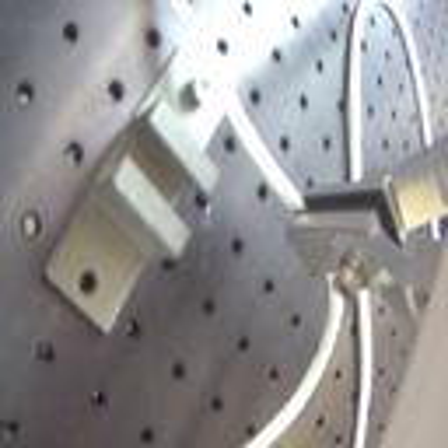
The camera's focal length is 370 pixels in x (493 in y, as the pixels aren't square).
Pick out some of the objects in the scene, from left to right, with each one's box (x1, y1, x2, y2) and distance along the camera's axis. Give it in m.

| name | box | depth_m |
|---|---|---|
| metal bracket | [46, 49, 224, 332] | 0.121 |
| white cable | [346, 0, 441, 238] | 0.219 |
| white cable | [354, 290, 374, 448] | 0.226 |

